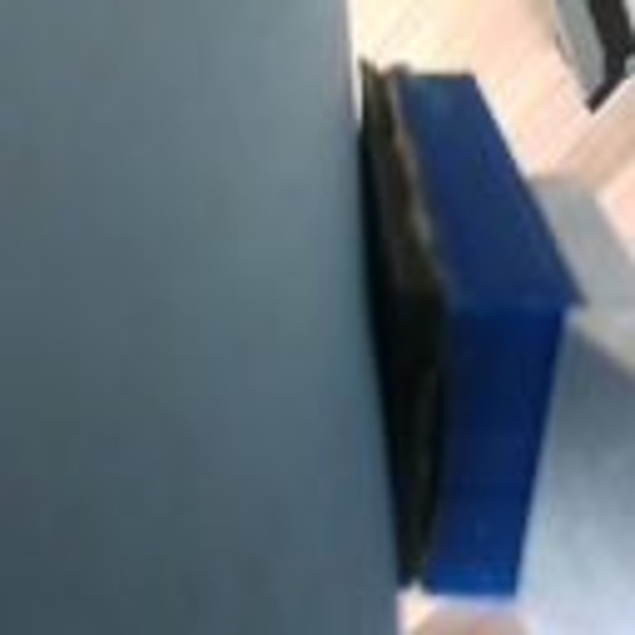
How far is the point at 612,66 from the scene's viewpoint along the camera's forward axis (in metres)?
0.296

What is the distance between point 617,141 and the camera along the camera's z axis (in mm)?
351

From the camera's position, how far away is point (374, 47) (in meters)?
0.313

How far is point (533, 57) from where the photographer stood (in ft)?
1.057

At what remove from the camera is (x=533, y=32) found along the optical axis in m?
0.315

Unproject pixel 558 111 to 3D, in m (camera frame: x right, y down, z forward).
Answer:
(0.131, -0.084, 0.339)

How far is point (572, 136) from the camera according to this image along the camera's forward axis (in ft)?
1.135

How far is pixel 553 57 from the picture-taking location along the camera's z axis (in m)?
0.321

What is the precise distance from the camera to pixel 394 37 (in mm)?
312

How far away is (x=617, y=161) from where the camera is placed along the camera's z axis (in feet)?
1.169
